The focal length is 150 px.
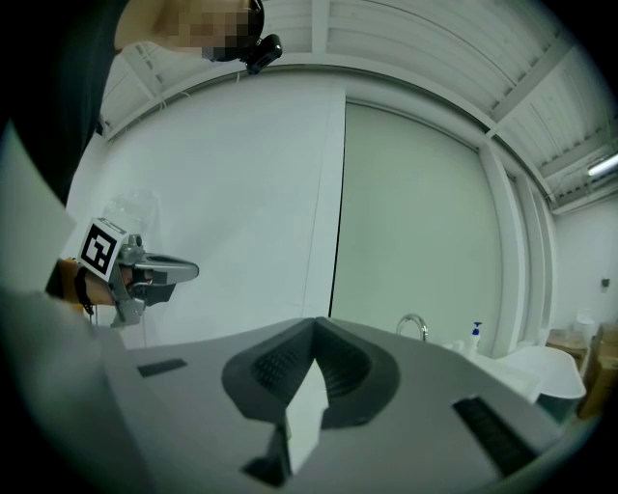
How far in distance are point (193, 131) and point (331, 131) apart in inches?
37.91

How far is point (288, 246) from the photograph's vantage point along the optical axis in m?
0.563

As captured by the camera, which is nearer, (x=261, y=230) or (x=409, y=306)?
(x=261, y=230)

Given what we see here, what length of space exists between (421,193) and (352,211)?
1.713 feet

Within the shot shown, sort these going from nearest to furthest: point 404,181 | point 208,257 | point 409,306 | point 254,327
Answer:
1. point 254,327
2. point 208,257
3. point 409,306
4. point 404,181

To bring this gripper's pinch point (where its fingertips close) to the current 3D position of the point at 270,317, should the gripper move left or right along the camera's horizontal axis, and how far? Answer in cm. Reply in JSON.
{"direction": "left", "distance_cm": 14.7}

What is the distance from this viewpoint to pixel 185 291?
530mm

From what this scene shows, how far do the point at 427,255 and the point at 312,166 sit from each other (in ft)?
2.611

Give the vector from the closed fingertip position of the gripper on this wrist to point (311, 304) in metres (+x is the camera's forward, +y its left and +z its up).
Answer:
(0.418, -0.009, -0.168)

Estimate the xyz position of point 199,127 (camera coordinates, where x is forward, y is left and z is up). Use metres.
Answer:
(0.712, 0.787, 0.831)

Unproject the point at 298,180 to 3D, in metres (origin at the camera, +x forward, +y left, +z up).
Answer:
(0.613, 0.053, 0.285)

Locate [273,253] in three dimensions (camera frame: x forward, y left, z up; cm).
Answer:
(55.9, 14.5, -3.1)

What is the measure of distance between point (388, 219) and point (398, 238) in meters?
0.119

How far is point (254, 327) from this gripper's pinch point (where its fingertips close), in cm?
53.1

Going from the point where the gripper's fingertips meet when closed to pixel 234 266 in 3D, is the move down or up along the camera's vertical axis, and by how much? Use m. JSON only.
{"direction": "down", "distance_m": 0.034}

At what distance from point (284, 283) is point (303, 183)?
0.424 meters

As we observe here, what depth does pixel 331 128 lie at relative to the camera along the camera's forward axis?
0.675 m

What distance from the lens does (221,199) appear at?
602 mm

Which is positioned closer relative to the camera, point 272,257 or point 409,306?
point 272,257

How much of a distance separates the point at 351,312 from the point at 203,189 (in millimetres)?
957

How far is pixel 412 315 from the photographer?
0.400 metres

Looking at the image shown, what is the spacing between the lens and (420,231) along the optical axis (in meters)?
0.744

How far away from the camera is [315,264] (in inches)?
21.63

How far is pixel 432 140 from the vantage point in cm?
90.6

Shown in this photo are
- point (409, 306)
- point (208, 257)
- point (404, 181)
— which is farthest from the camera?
point (404, 181)

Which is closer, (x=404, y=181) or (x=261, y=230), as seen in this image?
(x=261, y=230)

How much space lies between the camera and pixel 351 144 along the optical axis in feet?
2.787
